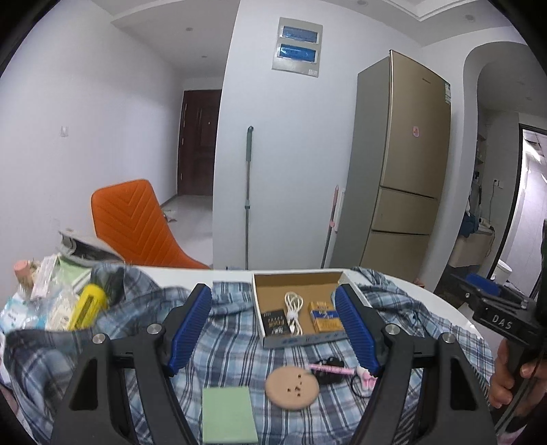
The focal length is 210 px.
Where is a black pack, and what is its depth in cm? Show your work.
Location: (274, 322)
Edge pixels: (263, 326), (287, 321)
Apparent size = √((287 - 263)² + (326 - 321)²) = 25 px
Real size ≈ 4.5 cm
Distance = focal length · real size / apparent size = 210 · 4.5 / 25 = 37.8 cm
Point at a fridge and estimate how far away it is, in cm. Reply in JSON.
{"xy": [400, 164], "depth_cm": 94.5}
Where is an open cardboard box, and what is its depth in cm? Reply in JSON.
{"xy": [297, 277], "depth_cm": 50.7}
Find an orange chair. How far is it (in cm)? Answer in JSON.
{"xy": [137, 226], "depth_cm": 78.9}
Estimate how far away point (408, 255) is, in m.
1.168
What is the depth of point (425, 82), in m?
0.746
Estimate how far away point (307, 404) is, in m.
0.222
